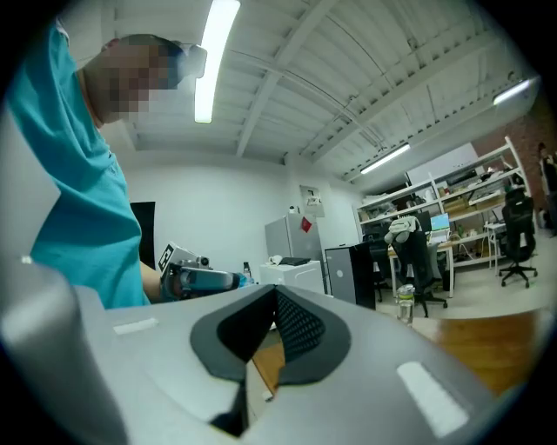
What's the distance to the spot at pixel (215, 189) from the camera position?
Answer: I'd estimate 2.05 metres.
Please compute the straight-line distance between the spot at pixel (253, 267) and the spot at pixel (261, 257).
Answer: Best guess: 0.20 metres.
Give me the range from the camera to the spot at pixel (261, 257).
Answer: Roughly 2.06 metres from the viewpoint.
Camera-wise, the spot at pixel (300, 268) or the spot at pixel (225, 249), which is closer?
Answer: The spot at pixel (300, 268) is closest.
